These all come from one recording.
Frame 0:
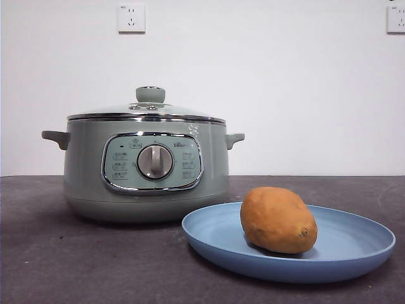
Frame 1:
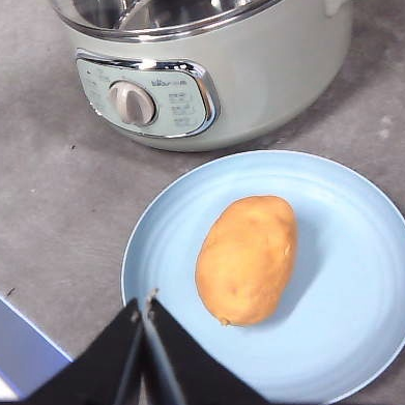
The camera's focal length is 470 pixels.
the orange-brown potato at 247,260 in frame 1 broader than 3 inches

No.

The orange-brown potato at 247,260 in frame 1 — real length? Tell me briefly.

Best guess, 3.7 inches.

